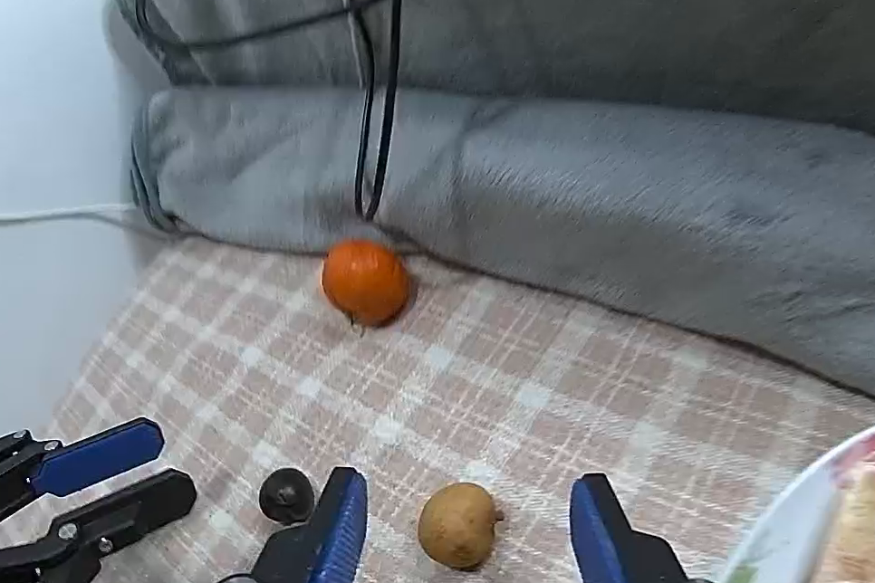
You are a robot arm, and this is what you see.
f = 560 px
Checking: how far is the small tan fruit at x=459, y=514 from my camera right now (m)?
In this image, the depth of the small tan fruit at x=459, y=514 is roughly 0.177 m.
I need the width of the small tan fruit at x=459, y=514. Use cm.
The breadth of the small tan fruit at x=459, y=514 is about 2.6 cm.
